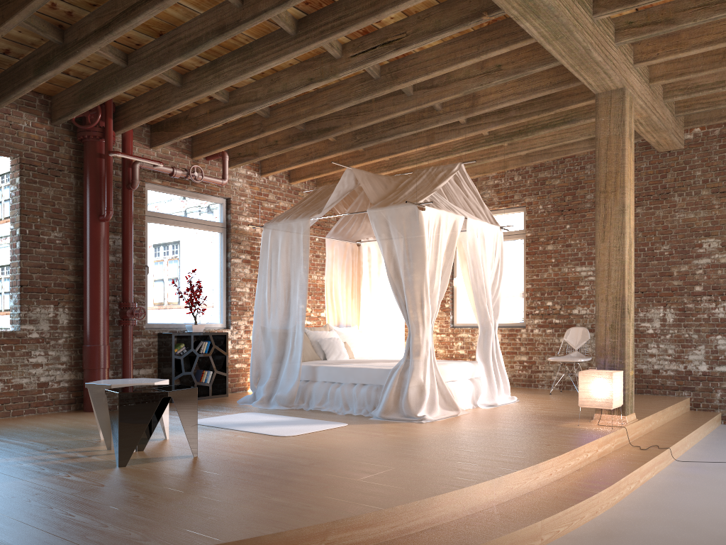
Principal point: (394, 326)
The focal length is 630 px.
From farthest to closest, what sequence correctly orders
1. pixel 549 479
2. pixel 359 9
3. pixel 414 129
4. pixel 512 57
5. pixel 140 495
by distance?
1. pixel 414 129
2. pixel 512 57
3. pixel 359 9
4. pixel 549 479
5. pixel 140 495

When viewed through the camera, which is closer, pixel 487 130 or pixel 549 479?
pixel 549 479

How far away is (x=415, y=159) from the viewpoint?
8864 millimetres

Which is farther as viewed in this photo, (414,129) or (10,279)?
(414,129)

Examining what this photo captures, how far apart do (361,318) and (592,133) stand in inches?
154

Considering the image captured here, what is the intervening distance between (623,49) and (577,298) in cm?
374

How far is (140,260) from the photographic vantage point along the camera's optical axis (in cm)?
751

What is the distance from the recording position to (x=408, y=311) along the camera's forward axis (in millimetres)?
6169

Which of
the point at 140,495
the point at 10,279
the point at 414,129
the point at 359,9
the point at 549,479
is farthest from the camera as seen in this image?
the point at 414,129

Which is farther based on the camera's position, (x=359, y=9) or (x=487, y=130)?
(x=487, y=130)

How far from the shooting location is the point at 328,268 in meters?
8.34

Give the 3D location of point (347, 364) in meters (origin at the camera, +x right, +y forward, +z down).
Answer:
(-0.51, 6.93, 0.42)

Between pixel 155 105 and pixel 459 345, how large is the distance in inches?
217

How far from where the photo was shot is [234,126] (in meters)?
7.60

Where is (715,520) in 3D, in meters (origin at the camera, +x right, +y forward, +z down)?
(2.00, 3.89, 1.21)

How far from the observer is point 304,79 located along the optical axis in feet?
20.0

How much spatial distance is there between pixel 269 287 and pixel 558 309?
4.14 meters

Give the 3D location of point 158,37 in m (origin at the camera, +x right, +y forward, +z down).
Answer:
(-2.09, 5.53, -2.55)

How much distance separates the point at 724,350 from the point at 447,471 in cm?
531

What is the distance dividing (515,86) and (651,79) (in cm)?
138

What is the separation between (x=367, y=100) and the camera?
21.2ft

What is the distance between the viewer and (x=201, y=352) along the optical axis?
7879mm

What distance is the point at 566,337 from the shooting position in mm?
8652
